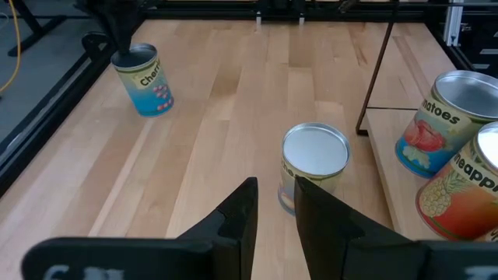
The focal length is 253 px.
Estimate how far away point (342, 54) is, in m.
0.531
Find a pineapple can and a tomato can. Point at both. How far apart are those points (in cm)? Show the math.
Pineapple can: pixel (467, 186), depth ~ 19.9 cm
Tomato can: pixel (435, 128), depth ~ 24.1 cm
Gap in the image plane ~ 4.9 cm
Depth gap = 24.1 - 19.9 = 4.2 cm
Distance = sqrt(gap in the image plane**2 + depth gap**2) = sqrt(4.9**2 + 4.2**2) = 6.5 cm
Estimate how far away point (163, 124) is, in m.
0.414
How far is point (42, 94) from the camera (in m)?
1.805
